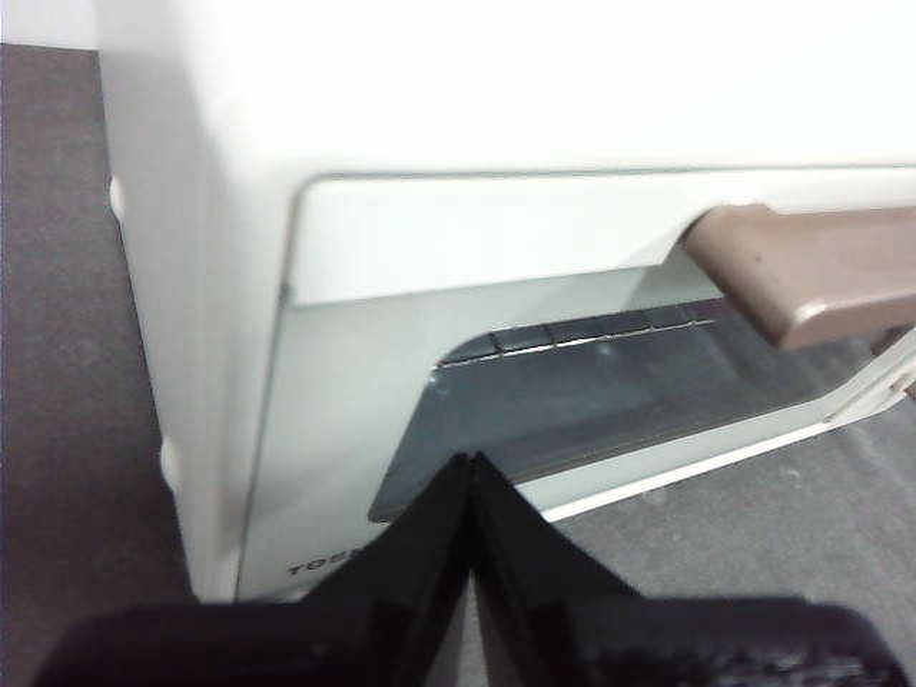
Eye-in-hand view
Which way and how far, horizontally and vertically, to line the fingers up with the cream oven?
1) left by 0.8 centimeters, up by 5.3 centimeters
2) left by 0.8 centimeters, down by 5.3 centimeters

1

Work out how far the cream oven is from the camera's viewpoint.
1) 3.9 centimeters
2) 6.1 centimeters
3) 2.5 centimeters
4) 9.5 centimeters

4

